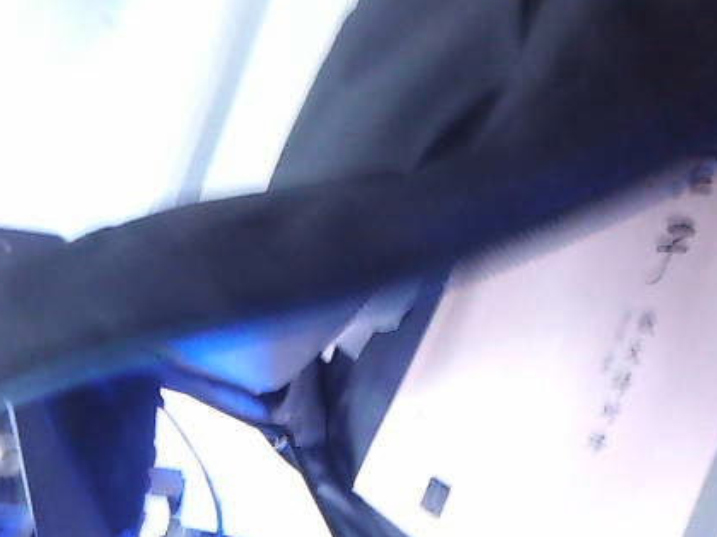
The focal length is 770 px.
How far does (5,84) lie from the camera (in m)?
0.614

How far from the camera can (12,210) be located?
62.3 centimetres

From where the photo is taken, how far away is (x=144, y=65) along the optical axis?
667 mm

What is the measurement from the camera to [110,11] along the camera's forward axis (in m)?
0.651

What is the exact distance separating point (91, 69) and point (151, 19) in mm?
69

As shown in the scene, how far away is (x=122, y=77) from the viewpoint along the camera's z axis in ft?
2.160

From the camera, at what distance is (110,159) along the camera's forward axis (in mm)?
657

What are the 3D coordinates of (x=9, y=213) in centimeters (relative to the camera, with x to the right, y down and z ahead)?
(-28.6, -4.5, 62.2)

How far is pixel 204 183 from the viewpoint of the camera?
69.6cm

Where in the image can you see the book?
(564, 418)

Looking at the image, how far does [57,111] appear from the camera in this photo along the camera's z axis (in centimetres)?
63.4

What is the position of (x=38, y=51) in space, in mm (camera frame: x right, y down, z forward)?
(-261, -177, 624)
